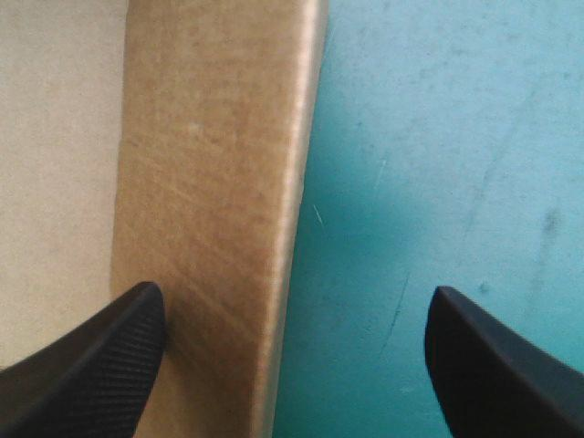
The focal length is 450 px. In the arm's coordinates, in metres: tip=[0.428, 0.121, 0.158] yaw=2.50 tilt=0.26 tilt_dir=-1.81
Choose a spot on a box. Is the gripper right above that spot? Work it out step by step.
Box: at (210, 164)
Going straight down, the gripper lands at: (295, 316)
Error right in the image ~ -0.021 m
Error up in the image ~ 0.040 m
Image right, in the arm's axes = (cos(yaw), sin(yaw)) = (cos(2.50), sin(2.50)) = (-0.801, 0.598)
Image up, in the arm's axes = (-sin(yaw), cos(yaw)) = (-0.598, -0.801)
Move = error right * image right + error up * image up = -0.021 * (-0.801, 0.598) + 0.040 * (-0.598, -0.801) = (-0.007, -0.045) m
Goal = tip + move = (0.428, 0.121) + (-0.007, -0.045) = (0.421, 0.076) m
Length of the move = sqrt((-0.007)**2 + (-0.045)**2) = 0.046 m
Lined up (within 0.02 m)? 0.046 >= 0.02, so no
